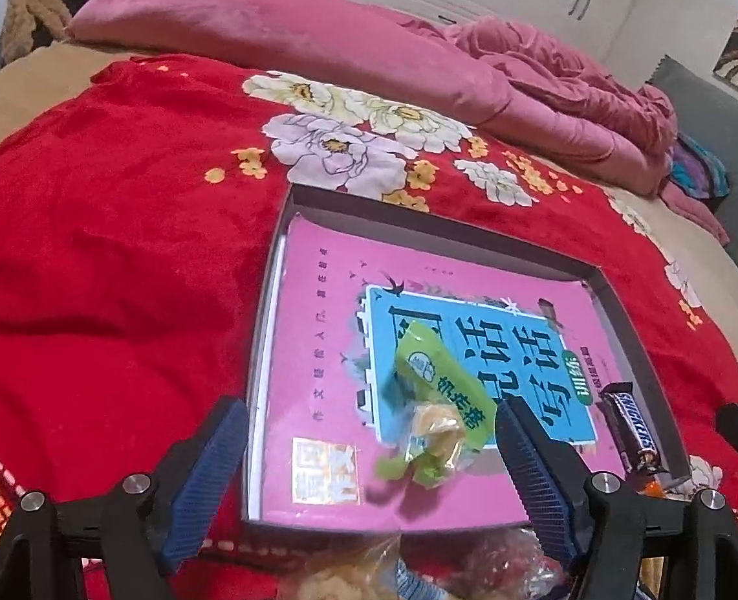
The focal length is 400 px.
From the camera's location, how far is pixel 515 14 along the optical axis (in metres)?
2.008

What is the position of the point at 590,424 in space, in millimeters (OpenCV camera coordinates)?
(161, 92, 250)

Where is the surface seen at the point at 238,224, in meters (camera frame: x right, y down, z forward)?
(-0.092, -0.053, 0.268)

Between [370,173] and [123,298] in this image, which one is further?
[370,173]

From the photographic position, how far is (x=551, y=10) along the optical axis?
1953mm

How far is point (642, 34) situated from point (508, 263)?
285.6 centimetres

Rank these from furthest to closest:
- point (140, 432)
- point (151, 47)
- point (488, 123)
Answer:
1. point (488, 123)
2. point (151, 47)
3. point (140, 432)

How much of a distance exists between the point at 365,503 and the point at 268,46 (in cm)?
57.9

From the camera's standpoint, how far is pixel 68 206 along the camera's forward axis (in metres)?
0.218

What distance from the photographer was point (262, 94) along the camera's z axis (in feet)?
1.409

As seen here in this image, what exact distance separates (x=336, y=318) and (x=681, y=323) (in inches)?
17.12

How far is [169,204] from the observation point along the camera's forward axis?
25.8 cm

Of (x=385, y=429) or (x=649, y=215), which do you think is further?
(x=649, y=215)

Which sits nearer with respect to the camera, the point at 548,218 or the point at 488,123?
the point at 548,218

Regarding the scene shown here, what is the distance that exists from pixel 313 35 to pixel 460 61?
0.284 m

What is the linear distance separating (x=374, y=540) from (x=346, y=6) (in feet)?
2.487

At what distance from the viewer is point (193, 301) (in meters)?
0.213

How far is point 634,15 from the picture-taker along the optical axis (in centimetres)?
180.9

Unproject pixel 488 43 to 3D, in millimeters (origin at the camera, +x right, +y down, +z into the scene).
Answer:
(295, -640, 818)

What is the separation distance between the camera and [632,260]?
0.440 meters

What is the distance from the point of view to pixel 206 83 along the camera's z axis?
39.9cm

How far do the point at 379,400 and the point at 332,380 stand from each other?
0.091 ft

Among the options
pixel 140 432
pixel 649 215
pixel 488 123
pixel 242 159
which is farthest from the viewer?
pixel 649 215
